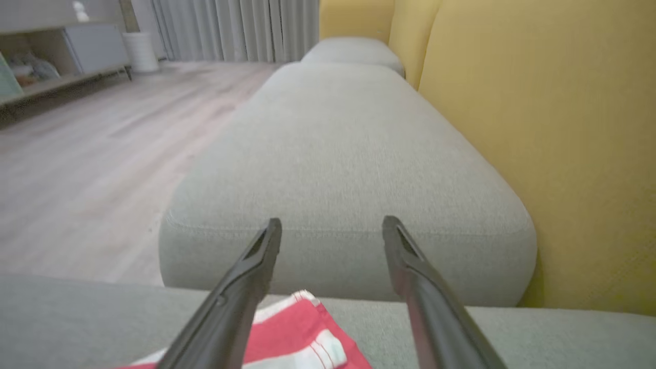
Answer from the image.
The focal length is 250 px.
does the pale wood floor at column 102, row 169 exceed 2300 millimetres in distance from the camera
No.

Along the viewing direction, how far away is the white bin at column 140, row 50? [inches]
92.3 inches.

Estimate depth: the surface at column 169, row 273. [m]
0.339 metres.

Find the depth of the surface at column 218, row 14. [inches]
109.0 inches.

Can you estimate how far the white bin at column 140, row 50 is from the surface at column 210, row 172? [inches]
115.2 inches.

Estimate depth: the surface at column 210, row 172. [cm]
38.6 centimetres.

